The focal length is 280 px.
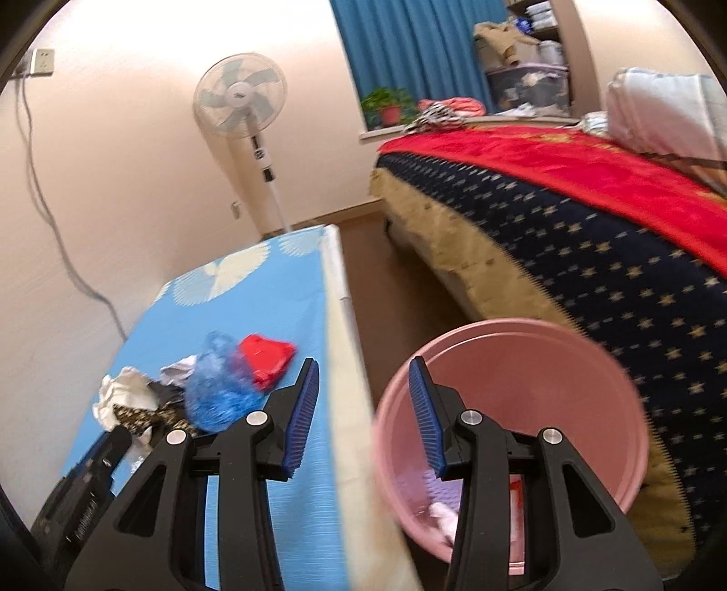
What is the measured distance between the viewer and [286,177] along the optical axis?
4.726ft

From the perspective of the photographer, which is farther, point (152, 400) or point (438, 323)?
point (438, 323)

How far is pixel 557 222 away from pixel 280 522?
1.201 feet

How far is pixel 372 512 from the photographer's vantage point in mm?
144

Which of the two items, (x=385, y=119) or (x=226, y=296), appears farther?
(x=385, y=119)

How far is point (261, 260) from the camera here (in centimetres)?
55.0

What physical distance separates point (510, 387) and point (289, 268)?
15.20 inches

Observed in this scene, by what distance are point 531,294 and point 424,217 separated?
0.405 meters

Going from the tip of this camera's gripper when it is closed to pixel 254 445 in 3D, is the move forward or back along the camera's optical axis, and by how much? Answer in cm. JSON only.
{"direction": "back", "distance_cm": 6.3}

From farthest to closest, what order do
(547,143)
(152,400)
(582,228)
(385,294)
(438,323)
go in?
(385,294), (438,323), (547,143), (152,400), (582,228)

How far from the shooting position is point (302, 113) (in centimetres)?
127.1

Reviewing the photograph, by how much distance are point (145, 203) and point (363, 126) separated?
4.136ft

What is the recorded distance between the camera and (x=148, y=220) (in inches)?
22.65

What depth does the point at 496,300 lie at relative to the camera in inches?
16.03

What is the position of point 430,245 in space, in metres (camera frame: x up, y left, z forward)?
(0.135, -0.171, 0.685)

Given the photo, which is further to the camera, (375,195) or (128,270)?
(375,195)

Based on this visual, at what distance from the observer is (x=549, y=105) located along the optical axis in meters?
1.402

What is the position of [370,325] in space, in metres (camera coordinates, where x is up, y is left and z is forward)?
(-0.083, -0.021, 0.868)

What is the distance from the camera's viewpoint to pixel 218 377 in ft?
0.711

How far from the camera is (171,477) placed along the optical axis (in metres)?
0.047

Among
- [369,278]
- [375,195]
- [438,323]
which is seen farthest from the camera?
[375,195]

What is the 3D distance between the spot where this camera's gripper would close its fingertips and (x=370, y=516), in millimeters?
106

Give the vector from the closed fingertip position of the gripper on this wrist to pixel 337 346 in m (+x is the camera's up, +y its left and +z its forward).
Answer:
(-0.012, 0.027, 0.154)

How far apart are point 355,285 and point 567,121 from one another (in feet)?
7.066

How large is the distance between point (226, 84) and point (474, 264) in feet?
4.147

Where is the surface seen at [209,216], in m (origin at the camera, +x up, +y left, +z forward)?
(0.331, 0.619, 0.969)

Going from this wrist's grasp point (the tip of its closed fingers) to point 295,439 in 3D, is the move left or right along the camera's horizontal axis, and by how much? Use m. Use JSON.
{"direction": "left", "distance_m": 0.022}
